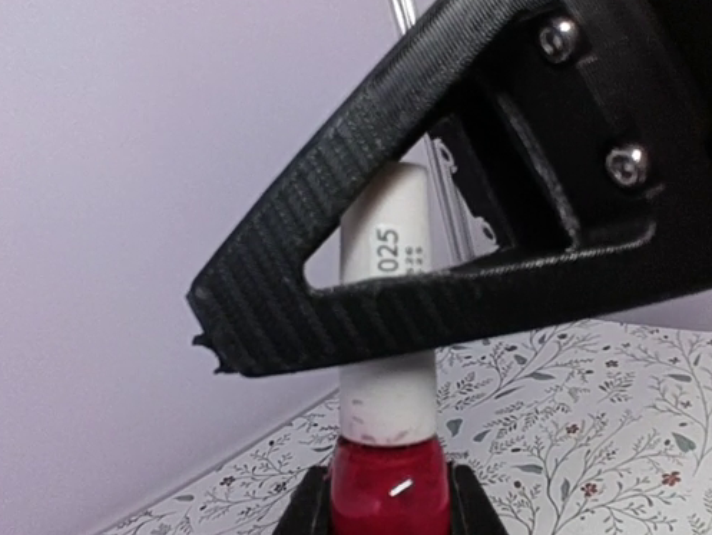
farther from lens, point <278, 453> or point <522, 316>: point <278, 453>
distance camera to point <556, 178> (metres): 0.074
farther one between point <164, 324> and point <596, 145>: point <164, 324>
